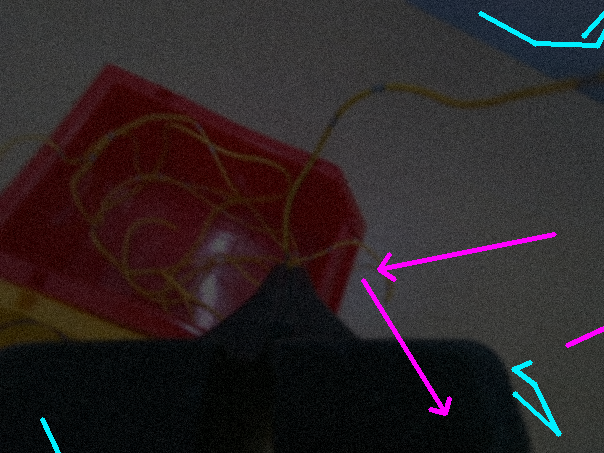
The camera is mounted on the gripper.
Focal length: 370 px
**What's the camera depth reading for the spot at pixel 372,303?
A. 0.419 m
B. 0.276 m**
B.

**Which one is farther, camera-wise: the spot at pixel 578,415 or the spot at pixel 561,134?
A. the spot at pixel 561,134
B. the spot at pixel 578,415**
A.

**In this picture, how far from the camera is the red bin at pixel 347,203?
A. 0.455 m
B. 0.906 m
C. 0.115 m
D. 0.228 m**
D.

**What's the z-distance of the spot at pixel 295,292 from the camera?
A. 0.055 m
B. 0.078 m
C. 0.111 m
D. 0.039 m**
C.

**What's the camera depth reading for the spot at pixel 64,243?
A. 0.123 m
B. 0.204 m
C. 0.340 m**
B.

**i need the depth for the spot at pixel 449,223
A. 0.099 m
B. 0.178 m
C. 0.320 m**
C.

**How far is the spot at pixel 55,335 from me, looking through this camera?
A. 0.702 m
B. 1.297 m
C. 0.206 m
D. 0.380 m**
C.

